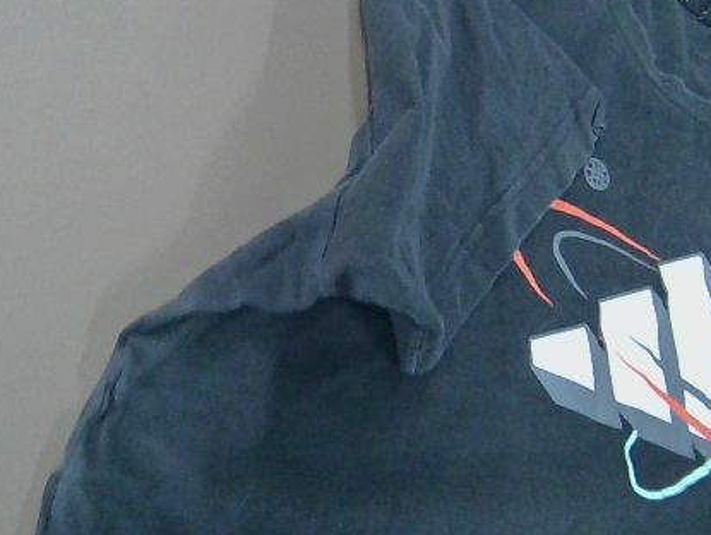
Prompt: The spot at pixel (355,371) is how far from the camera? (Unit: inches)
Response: 12.4

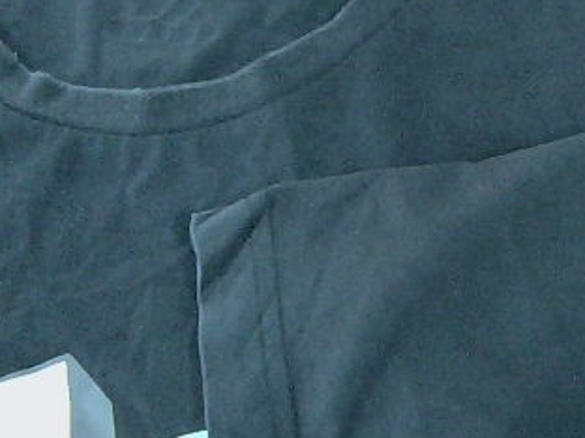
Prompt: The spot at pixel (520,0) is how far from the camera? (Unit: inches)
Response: 10.5

